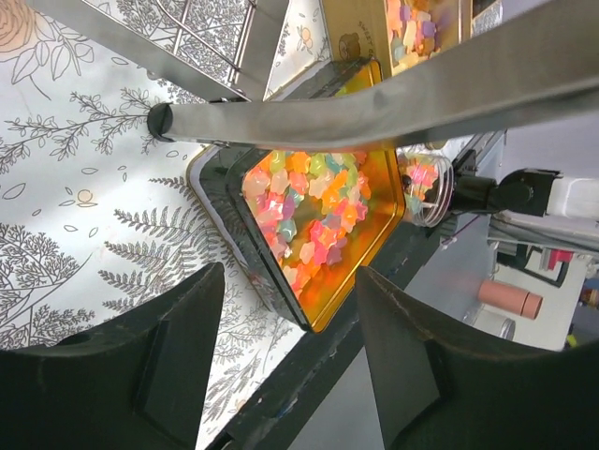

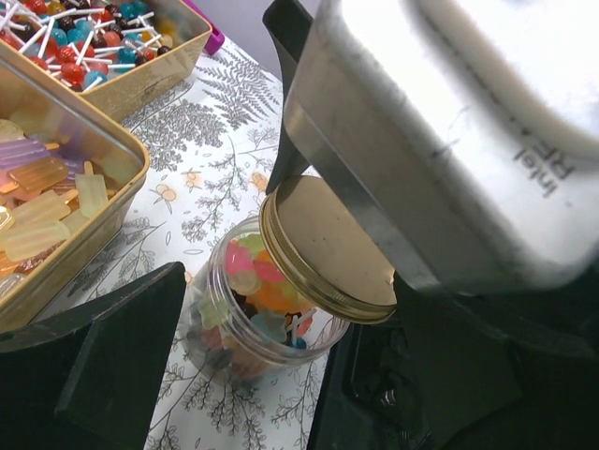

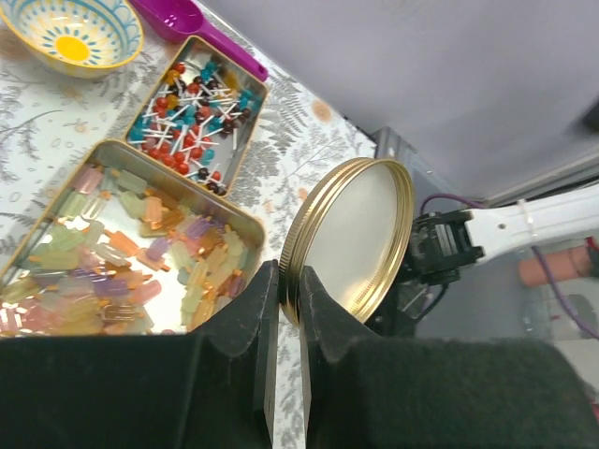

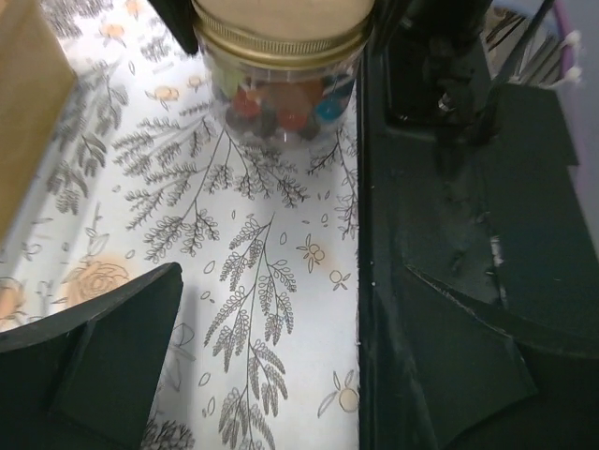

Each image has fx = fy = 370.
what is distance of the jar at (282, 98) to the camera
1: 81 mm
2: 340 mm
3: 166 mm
3
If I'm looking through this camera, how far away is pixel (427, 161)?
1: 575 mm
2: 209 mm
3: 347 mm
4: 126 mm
2
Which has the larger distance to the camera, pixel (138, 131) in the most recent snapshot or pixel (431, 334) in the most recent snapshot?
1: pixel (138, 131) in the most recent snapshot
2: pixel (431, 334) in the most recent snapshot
1
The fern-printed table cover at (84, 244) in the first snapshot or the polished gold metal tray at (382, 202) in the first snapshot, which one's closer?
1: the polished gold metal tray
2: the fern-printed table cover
2
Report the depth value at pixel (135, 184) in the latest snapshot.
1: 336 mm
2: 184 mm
2
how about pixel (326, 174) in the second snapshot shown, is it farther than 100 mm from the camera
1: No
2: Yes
1
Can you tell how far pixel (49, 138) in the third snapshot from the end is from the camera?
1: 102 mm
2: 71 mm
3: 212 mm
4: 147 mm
3
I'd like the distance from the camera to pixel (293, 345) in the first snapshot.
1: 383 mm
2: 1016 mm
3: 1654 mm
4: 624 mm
1
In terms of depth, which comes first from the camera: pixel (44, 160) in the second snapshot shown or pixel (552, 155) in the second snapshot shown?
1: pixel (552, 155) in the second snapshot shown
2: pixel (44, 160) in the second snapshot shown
1
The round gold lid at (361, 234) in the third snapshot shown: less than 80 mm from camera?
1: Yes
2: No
2
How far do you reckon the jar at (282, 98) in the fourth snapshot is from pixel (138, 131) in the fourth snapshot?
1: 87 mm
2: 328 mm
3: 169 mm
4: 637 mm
1
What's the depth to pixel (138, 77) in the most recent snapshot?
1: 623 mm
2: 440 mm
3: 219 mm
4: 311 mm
3
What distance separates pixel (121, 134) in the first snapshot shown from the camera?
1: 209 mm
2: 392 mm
1
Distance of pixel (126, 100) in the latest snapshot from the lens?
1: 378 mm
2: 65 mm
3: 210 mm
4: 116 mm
3
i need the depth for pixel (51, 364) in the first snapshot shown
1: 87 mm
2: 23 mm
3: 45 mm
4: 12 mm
3
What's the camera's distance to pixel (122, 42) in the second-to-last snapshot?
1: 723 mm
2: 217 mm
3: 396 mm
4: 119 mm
3
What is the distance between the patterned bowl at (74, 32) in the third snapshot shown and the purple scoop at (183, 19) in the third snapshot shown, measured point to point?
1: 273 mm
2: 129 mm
2
